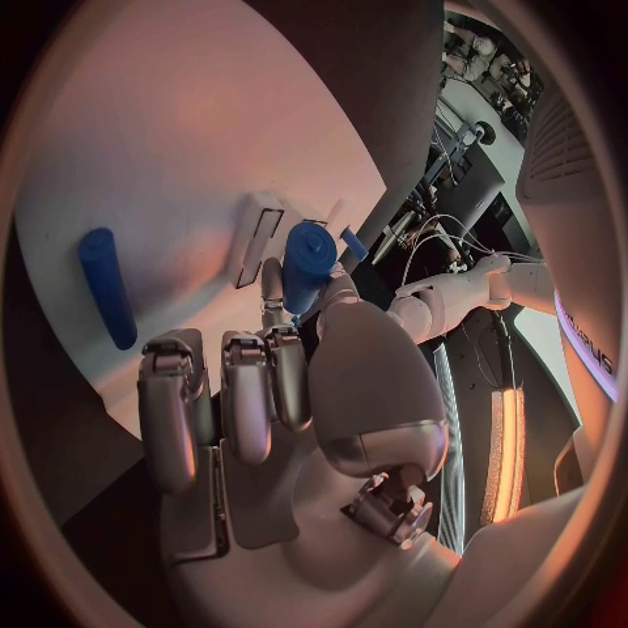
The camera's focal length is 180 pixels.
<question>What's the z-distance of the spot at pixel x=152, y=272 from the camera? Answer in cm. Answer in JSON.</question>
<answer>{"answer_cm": 6.8}</answer>
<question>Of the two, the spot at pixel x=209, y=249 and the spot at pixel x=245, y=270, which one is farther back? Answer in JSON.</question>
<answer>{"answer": "spot at pixel x=245, y=270"}</answer>
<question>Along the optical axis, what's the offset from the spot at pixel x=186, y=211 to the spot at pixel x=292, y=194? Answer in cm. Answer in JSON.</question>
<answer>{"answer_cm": 5.1}</answer>
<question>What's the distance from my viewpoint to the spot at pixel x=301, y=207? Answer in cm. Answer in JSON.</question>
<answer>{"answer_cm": 12.5}</answer>
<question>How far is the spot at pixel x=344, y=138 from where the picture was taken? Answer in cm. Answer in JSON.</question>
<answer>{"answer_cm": 11.0}</answer>
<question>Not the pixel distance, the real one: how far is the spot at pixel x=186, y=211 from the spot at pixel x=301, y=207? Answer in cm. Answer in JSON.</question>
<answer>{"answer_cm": 8.3}</answer>
